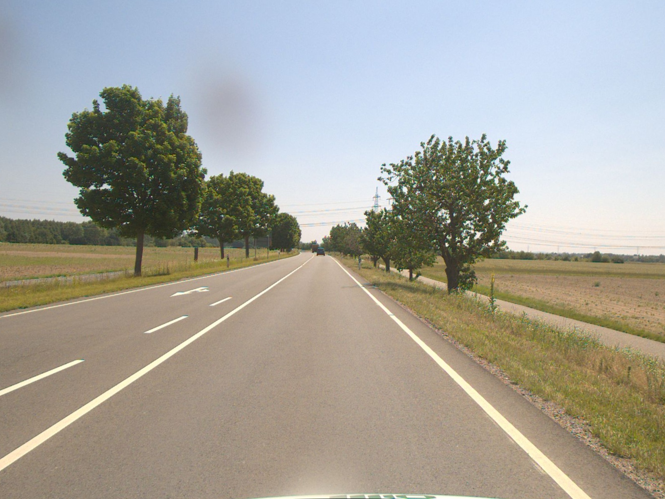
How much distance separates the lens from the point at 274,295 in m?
21.8

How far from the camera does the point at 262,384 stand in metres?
7.75

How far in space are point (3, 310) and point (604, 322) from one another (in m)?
21.6

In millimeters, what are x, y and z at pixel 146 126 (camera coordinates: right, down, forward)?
(-9570, -6045, 34738)

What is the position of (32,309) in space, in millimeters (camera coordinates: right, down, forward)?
(-7258, 1384, 16424)

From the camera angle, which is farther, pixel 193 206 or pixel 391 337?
pixel 193 206

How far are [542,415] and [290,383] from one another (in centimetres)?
289

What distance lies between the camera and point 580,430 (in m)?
5.81

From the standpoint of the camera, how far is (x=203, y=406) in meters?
6.56

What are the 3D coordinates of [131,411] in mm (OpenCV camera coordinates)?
(-1880, 1450, 6335)

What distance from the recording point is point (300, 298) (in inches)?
817

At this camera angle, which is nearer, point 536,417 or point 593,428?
point 593,428

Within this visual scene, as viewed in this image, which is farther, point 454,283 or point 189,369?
point 454,283

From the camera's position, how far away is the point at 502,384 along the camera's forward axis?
767 centimetres

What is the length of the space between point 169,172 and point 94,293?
13758 millimetres

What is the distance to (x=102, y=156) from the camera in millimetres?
33407

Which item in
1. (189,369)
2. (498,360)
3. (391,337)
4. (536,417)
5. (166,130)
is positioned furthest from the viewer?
(166,130)

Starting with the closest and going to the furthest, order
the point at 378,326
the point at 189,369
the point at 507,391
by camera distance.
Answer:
1. the point at 507,391
2. the point at 189,369
3. the point at 378,326

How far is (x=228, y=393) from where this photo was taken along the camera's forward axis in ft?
23.7

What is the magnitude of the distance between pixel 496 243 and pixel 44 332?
61.1 ft

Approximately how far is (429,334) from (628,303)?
3069 centimetres

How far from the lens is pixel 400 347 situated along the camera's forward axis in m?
10.6

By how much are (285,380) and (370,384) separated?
3.32 feet
